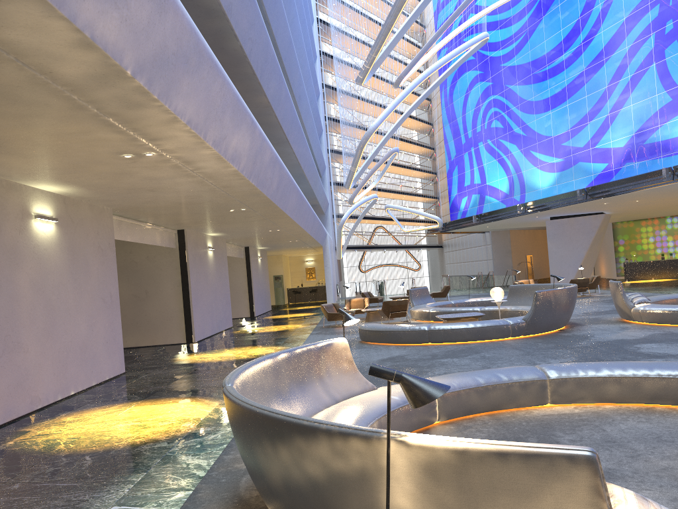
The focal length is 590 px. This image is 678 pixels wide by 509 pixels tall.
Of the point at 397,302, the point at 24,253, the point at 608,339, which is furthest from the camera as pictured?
the point at 397,302

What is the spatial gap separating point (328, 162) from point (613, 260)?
23.5 m

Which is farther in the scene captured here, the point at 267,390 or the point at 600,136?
the point at 600,136

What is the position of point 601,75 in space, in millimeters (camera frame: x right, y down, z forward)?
(12236, -9251, 27351)

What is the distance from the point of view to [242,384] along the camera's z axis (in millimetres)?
4416

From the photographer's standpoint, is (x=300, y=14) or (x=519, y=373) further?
(x=300, y=14)

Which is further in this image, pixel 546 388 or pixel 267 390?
pixel 546 388

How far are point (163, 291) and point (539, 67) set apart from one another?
24355 mm

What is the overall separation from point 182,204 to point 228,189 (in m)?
1.97

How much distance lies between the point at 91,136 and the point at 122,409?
395cm

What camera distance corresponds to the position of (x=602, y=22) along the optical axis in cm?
2701

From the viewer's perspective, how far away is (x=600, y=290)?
27.1m

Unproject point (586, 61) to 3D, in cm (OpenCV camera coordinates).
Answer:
(1192, -1021, 2821)

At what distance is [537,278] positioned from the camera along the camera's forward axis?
50547 millimetres

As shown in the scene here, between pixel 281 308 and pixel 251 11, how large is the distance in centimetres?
2559

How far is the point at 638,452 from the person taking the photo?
4.83 metres

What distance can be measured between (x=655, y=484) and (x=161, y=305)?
15.6 metres

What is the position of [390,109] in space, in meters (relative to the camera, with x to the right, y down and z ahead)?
(2.27, -7.18, 25.59)

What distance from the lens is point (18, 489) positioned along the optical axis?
522cm

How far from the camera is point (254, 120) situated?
30.4ft

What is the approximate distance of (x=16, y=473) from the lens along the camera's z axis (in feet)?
18.7

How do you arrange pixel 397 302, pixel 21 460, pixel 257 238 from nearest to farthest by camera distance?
1. pixel 21 460
2. pixel 397 302
3. pixel 257 238

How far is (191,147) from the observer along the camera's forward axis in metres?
7.55
